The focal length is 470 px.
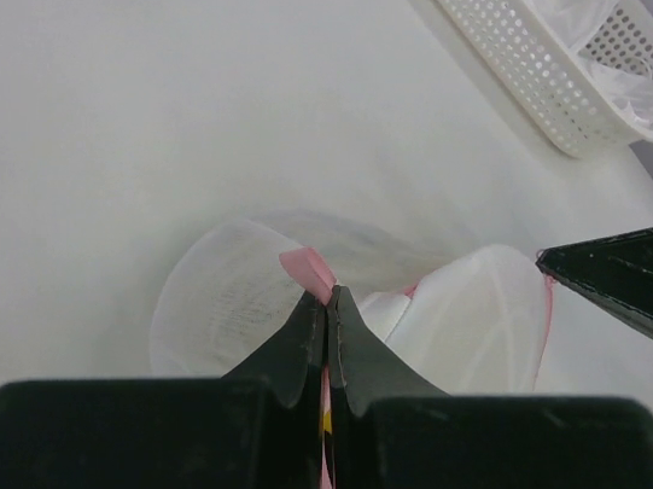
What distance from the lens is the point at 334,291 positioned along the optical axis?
0.445ft

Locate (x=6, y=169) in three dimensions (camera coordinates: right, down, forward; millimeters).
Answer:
(-192, -45, 278)

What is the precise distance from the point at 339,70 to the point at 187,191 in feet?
0.643

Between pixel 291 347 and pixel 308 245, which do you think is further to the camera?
pixel 308 245

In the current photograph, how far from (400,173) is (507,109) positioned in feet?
0.640

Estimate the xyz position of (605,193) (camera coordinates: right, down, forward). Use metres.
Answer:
(0.323, -0.059, 0.543)

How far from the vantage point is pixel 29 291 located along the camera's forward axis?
260mm

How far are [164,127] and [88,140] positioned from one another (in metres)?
0.052

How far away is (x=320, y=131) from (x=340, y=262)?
116 mm

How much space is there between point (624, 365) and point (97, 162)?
488 mm

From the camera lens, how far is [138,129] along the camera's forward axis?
32.4 cm

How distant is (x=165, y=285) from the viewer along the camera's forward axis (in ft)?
0.955

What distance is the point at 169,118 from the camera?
0.337m

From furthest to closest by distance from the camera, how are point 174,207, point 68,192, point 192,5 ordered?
point 192,5
point 174,207
point 68,192

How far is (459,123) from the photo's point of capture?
1.561 feet

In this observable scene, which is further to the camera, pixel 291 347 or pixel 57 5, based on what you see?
pixel 57 5

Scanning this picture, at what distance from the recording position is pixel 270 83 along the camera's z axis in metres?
0.390

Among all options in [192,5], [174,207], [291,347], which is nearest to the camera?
[291,347]

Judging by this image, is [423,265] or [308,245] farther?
[423,265]

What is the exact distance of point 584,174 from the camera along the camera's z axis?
0.540 meters

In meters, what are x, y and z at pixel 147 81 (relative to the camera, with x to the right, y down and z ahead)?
(-0.131, -0.119, 0.341)

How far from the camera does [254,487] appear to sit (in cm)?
3.5

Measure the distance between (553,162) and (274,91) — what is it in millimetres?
327
